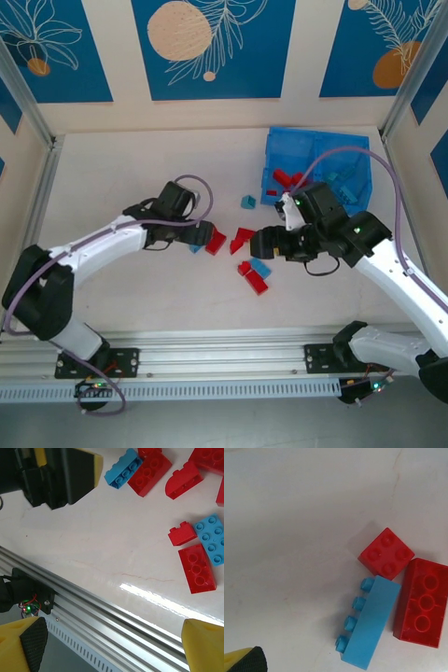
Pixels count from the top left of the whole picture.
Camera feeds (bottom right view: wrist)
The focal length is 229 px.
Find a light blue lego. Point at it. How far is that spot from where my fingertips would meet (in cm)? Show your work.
Where the fingertips would meet: pixel (364, 658), depth: about 9.4 cm
Light blue lego: pixel (369, 621), depth: about 15.8 cm
Forward = object depth - fingertip depth = 15.8 - 9.4 = 6.4 cm
Right of the fingertips: about 0.4 cm
Down from the fingertips: about -0.1 cm
Straight-line distance = sqrt(forward^2 + right^2 + down^2) = sqrt(6.4^2 + 0.4^2 + (-0.1)^2) = 6.4 cm
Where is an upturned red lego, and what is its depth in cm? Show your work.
Position in the image: (424, 602)
Edges: (414, 642), (430, 561)
Apparent size = sqrt((430 - 414)^2 + (642 - 561)^2) = 83 px
Real size: about 6.3 cm
Distance from the camera = focal length * real size / apparent size = 229 * 6.3 / 83 = 17.4 cm
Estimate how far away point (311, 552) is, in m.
0.187
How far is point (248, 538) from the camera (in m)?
0.182
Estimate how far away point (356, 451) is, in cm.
20.1
